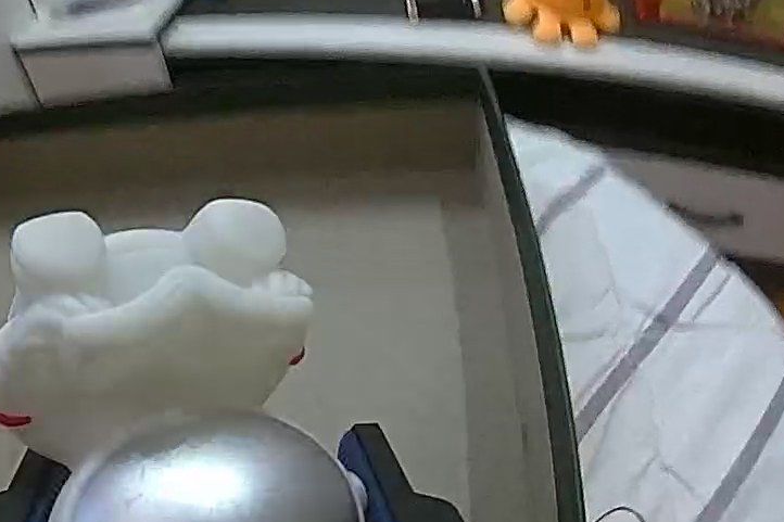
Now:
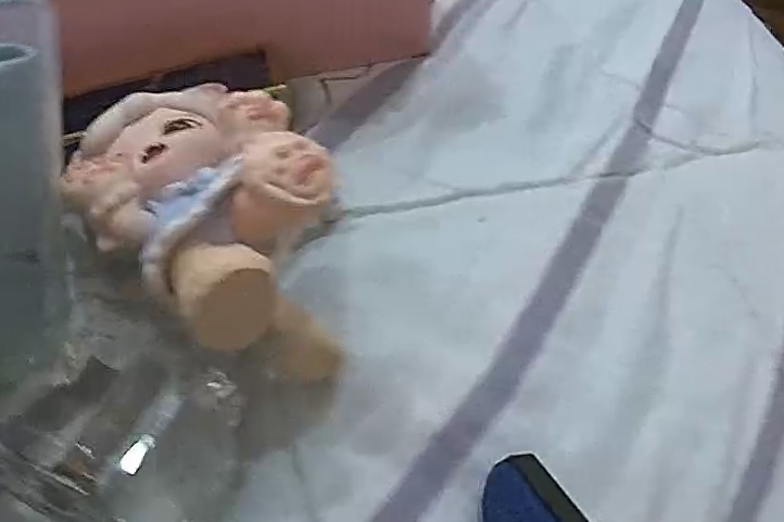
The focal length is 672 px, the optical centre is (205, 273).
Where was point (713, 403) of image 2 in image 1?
out of view
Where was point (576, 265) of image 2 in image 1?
out of view
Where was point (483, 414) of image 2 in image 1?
out of view
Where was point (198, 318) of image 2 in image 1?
out of view
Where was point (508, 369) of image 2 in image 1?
out of view
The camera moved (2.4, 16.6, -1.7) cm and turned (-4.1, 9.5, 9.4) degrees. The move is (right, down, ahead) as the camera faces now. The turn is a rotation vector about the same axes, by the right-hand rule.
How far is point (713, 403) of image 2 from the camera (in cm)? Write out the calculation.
Same point in image 1: out of view, so can't triangulate
Depth by eye: about 10.5 cm
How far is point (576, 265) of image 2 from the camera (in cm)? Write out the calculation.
Same point in image 1: out of view, so can't triangulate
Depth by eye: about 13.1 cm
